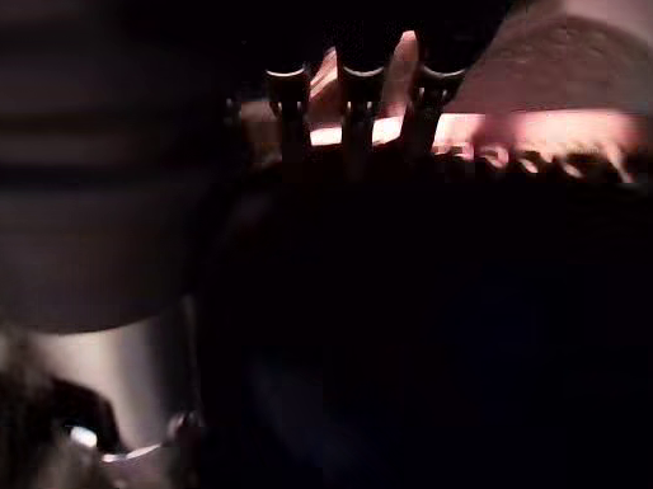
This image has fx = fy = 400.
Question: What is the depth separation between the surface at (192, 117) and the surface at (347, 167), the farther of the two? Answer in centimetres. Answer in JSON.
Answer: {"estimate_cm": 9.7}

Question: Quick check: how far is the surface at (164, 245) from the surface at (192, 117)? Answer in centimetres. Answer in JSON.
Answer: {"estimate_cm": 2.6}

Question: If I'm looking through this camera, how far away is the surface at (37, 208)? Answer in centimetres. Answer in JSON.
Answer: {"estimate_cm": 6.1}

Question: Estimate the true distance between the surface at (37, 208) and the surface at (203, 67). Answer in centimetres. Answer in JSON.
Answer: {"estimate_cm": 3.4}

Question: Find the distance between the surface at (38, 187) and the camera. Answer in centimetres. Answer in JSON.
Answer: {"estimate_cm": 5.9}

